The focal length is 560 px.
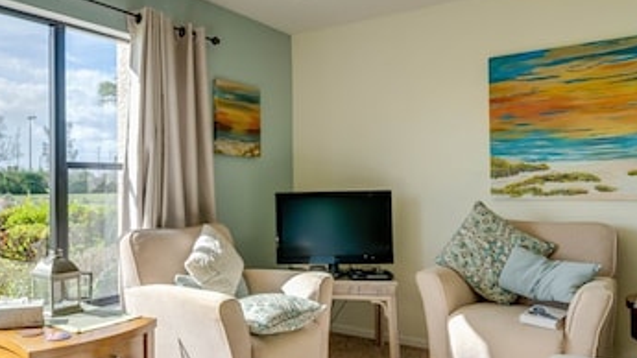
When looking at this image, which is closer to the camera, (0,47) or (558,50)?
(0,47)

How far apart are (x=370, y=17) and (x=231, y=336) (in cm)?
274

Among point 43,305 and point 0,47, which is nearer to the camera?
point 43,305

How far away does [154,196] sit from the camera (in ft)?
9.99

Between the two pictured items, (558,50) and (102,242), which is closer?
(102,242)

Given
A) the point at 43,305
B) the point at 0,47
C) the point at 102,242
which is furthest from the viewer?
the point at 102,242

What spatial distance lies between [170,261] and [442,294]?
1467mm

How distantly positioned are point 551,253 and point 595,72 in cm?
108

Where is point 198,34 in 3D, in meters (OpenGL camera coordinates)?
(-0.76, 0.90, -3.40)

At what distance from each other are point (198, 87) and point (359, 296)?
63.2 inches

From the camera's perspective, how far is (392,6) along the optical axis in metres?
3.98

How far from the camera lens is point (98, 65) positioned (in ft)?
9.90

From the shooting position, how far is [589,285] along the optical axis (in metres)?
2.92

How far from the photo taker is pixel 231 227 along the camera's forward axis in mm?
3845

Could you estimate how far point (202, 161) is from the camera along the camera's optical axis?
3415 mm

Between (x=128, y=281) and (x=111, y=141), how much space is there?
0.87 meters

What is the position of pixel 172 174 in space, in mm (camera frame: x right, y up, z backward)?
(-862, 28, -3167)

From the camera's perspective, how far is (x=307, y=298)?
2.90m

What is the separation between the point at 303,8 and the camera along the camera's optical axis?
3.88 m

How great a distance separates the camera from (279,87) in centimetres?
439

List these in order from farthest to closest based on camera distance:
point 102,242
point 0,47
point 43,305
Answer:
1. point 102,242
2. point 0,47
3. point 43,305

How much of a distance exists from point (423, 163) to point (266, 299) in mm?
1803

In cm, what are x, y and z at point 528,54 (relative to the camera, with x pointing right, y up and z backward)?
(126, 77, -376)
